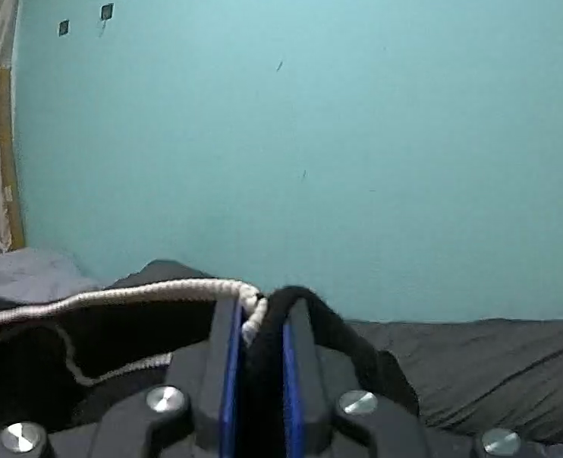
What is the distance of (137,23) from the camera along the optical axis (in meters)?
1.61

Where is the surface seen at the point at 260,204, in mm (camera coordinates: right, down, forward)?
(-67, -78, 1510)

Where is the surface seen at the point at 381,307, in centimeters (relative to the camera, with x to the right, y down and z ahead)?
(30.2, 23.8, 138.2)

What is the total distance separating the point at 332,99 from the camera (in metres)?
1.36

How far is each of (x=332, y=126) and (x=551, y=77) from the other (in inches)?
26.54

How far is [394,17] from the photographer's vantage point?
1.25m

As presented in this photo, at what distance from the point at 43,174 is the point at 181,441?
213.9 cm

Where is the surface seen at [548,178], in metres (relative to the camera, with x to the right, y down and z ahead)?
(0.743, -0.125, 1.140)

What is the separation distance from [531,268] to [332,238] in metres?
0.61

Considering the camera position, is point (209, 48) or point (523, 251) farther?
point (209, 48)

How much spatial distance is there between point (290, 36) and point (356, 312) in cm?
88.3

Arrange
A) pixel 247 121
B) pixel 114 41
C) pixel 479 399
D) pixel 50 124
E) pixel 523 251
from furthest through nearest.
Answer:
1. pixel 50 124
2. pixel 114 41
3. pixel 247 121
4. pixel 523 251
5. pixel 479 399

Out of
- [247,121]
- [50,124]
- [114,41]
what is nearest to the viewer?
[247,121]

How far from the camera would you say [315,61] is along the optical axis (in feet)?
4.48

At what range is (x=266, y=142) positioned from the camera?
4.819ft

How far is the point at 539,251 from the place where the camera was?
3.856ft

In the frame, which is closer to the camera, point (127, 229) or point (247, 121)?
point (247, 121)

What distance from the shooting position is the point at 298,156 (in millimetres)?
1434

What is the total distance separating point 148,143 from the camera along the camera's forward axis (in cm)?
165.4

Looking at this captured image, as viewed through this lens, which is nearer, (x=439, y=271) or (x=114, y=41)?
(x=439, y=271)

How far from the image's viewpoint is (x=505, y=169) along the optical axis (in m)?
1.19

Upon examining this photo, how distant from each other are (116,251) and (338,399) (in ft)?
5.98

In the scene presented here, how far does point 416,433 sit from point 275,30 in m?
1.49
